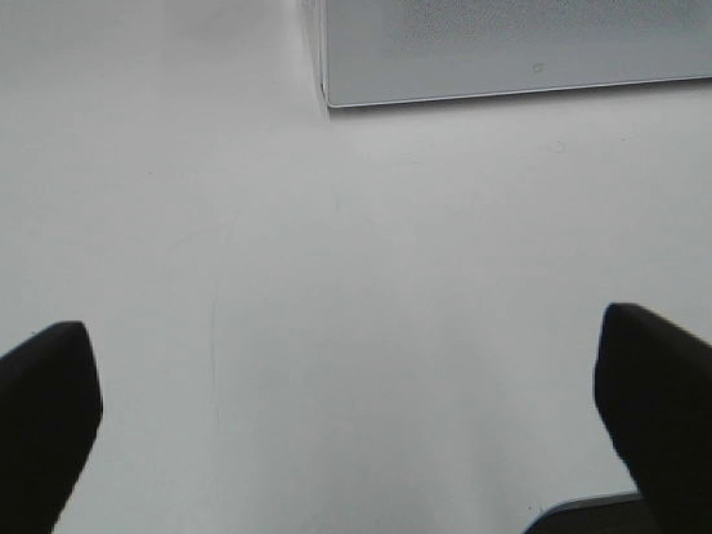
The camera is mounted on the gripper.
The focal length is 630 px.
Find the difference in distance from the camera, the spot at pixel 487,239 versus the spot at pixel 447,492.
4.0 inches
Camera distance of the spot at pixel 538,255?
17.5 inches
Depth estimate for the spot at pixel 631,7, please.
18.8 inches
